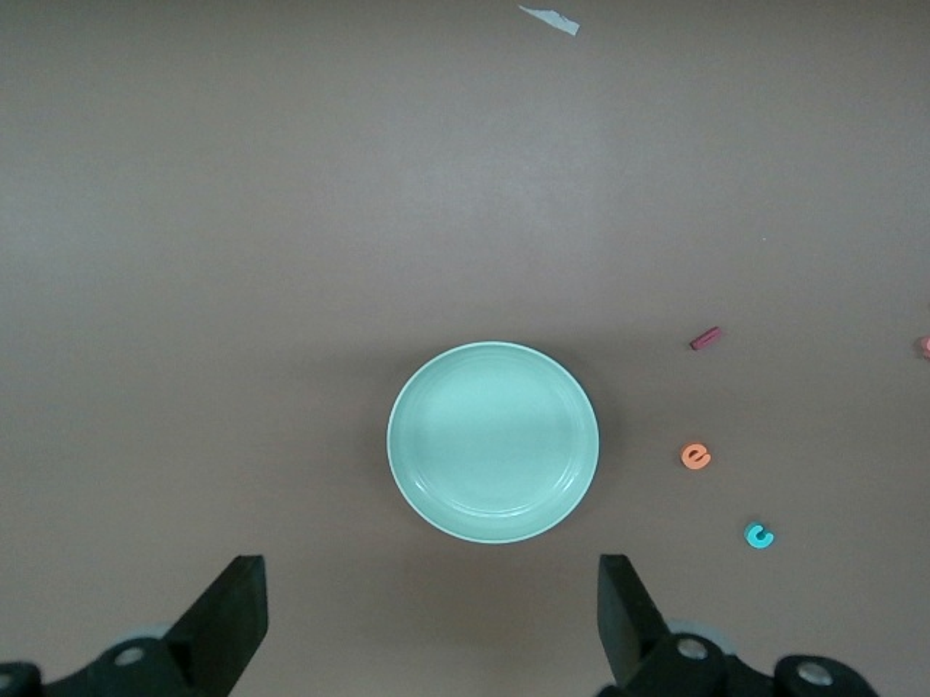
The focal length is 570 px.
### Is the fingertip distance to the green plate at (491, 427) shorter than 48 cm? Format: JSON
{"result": true}

